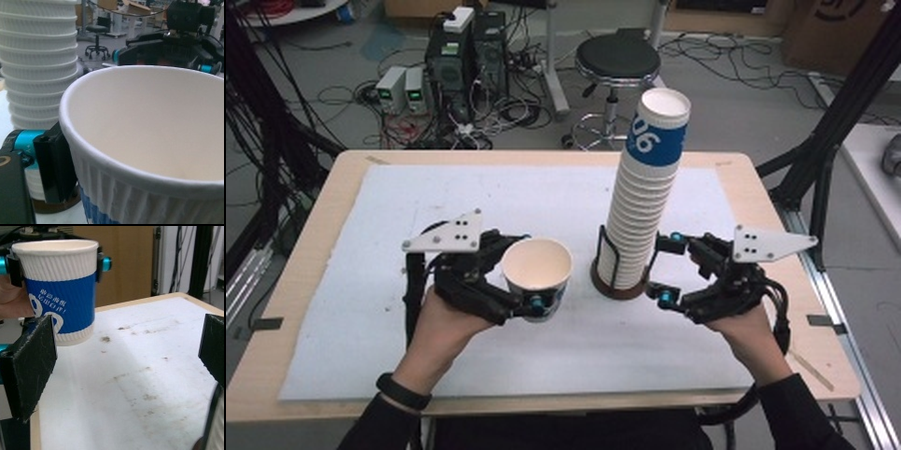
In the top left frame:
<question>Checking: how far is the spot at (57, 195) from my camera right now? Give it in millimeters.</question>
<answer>It's 81 millimeters away.</answer>
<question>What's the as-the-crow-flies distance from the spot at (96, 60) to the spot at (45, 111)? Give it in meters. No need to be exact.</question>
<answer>Somewhere around 2.89 meters.</answer>
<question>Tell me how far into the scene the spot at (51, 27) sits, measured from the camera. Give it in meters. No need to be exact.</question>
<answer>Close to 0.20 meters.</answer>
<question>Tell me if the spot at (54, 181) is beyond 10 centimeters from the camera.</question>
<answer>nope</answer>
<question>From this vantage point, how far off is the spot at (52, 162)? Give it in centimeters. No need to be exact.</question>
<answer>Somewhere near 8 centimeters.</answer>
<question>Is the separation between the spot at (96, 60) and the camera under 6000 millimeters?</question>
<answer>yep</answer>
